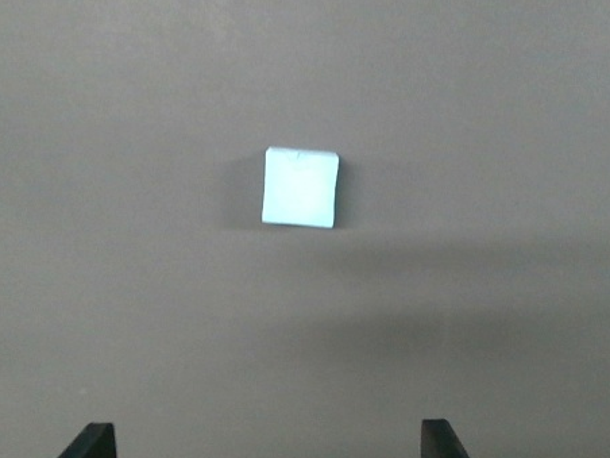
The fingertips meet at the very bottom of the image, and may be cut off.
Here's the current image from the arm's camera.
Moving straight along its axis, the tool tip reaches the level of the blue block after 28cm.
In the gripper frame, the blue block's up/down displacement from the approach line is 10cm up.
